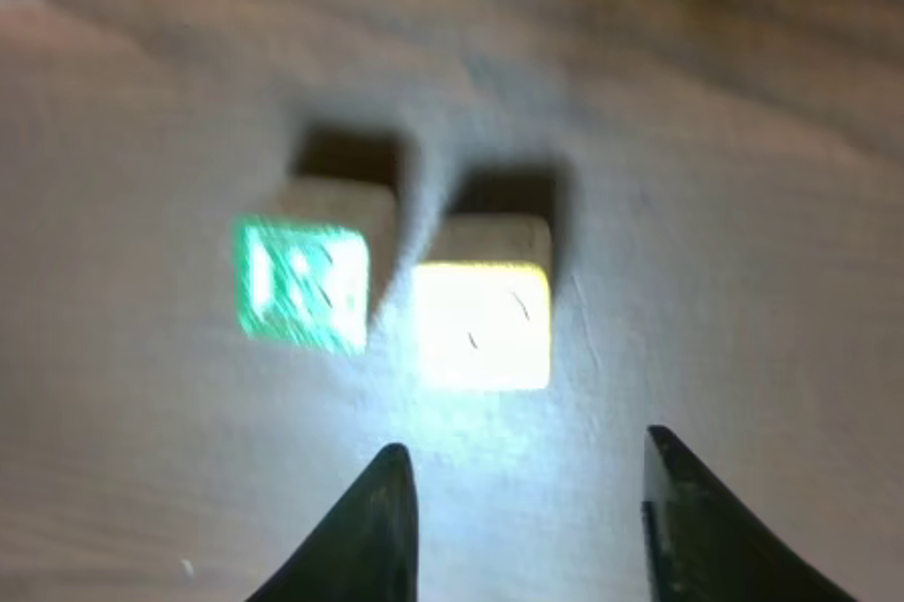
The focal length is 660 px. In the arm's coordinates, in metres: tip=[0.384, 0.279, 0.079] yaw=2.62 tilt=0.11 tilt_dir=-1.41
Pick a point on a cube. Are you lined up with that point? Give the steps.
Cube: pixel (482, 280)
Where the gripper would land: (527, 323)
Error right in the image: about -0.010 m
Error up in the image: about 0.010 m
Image right, in the arm's axes = (cos(yaw), sin(yaw)) = (cos(2.62), sin(2.62)) = (-0.867, 0.498)
Image up, in the arm's axes = (-sin(yaw), cos(yaw)) = (-0.498, -0.867)
Move = error right * image right + error up * image up = -0.010 * (-0.867, 0.498) + 0.010 * (-0.498, -0.867) = (0.004, -0.014) m
Goal = tip + move = (0.384, 0.279) + (0.004, -0.014) = (0.388, 0.265) m
Distance to move = sqrt(0.004^2 + (-0.014)^2) = 0.015 m
Lined up (within 0.02 m)? 0.015 < 0.02, so yes
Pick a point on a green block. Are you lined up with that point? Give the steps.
Green block: pixel (303, 260)
Where the gripper would land: (527, 323)
Error right in the image: about -0.051 m
Error up in the image: about 0.014 m
Image right, in the arm's axes = (cos(yaw), sin(yaw)) = (cos(2.62), sin(2.62)) = (-0.867, 0.498)
Image up, in the arm's axes = (-sin(yaw), cos(yaw)) = (-0.498, -0.867)
Move = error right * image right + error up * image up = -0.051 * (-0.867, 0.498) + 0.014 * (-0.498, -0.867) = (0.037, -0.038) m
Goal = tip + move = (0.384, 0.279) + (0.037, -0.038) = (0.421, 0.241) m
Distance to move = sqrt(0.037^2 + (-0.038)^2) = 0.053 m
Lined up (within 0.02 m)? 0.053 >= 0.02, so no
